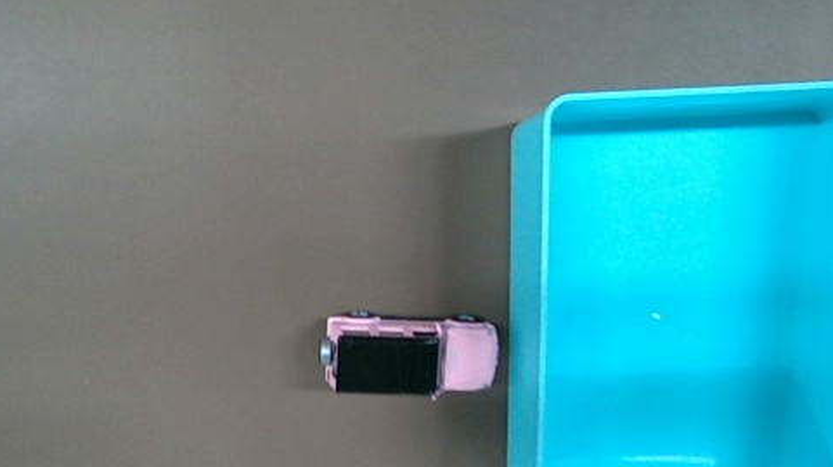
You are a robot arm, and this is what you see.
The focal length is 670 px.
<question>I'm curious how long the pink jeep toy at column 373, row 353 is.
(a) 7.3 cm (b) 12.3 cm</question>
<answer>(b) 12.3 cm</answer>
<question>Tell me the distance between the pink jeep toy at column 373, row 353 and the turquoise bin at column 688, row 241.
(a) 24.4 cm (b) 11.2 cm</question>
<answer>(a) 24.4 cm</answer>
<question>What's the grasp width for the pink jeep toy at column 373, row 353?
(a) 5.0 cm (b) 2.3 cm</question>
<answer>(a) 5.0 cm</answer>
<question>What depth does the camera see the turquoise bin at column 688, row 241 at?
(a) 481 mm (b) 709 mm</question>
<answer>(a) 481 mm</answer>
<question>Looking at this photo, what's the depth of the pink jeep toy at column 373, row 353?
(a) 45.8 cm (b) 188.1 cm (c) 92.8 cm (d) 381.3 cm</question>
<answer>(a) 45.8 cm</answer>
